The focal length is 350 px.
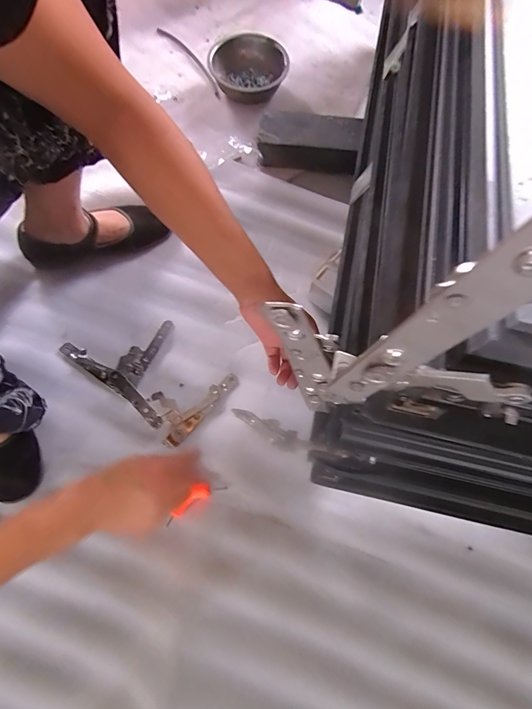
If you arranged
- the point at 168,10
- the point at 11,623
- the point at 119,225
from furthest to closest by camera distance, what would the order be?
the point at 168,10 → the point at 119,225 → the point at 11,623

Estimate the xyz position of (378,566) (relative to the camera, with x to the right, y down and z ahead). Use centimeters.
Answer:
(15.3, 28.8, 47.9)

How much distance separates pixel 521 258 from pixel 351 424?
280mm

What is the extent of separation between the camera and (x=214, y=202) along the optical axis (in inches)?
14.63

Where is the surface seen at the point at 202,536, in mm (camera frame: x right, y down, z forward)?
(-82, 237, 458)

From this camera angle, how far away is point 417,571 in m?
0.48

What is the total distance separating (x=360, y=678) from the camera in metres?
0.43

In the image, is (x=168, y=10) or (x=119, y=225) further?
(x=168, y=10)

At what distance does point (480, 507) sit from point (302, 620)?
10.33 inches

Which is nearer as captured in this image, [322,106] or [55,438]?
[55,438]

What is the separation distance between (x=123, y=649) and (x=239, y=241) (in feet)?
1.64

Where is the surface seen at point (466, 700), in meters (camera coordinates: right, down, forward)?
(0.242, 0.416, 0.426)

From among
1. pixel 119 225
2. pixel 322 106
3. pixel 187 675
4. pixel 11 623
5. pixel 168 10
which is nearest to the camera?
pixel 187 675

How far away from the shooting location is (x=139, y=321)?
1.968 ft

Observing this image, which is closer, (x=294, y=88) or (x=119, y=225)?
(x=119, y=225)

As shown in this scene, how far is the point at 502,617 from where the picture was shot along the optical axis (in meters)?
0.46

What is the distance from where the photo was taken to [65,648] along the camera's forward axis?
43.1cm

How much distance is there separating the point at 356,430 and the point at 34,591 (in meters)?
0.46

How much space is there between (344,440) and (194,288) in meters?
0.40

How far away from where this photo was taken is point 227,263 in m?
0.39

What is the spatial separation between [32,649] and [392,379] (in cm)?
56.3

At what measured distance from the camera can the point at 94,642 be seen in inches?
17.00

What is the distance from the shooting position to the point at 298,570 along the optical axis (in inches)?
18.04
